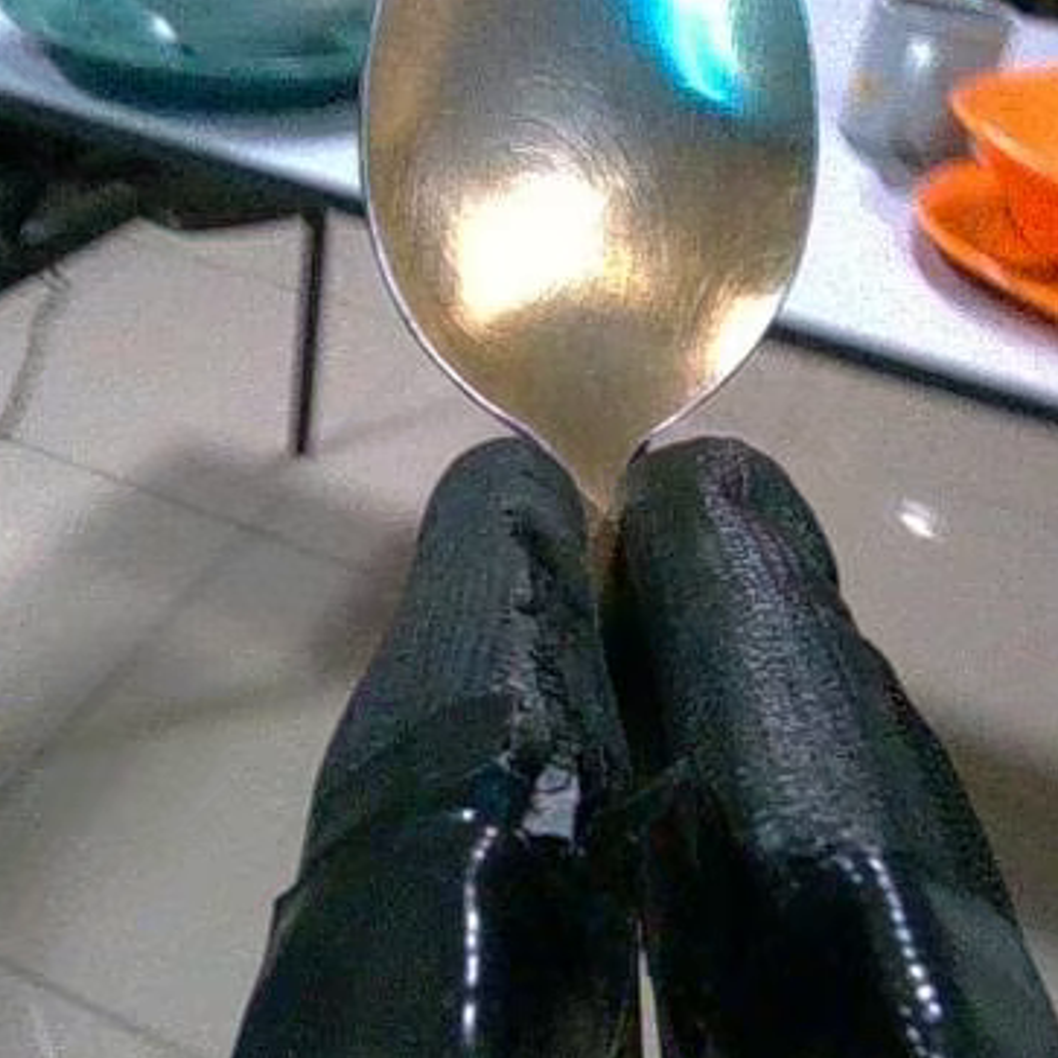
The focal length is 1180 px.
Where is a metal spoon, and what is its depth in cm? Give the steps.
Pixel: (590, 83)
Edge pixels: (365, 115), (814, 115)
Span in the image = 814 - 365 = 449 px
Physical span ~ 4.6 cm
Depth = focal length * physical span / span in the image = 1180 * 4.6 / 449 = 12.1 cm
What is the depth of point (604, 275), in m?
0.114
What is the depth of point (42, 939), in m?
0.888
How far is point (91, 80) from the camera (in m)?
0.547
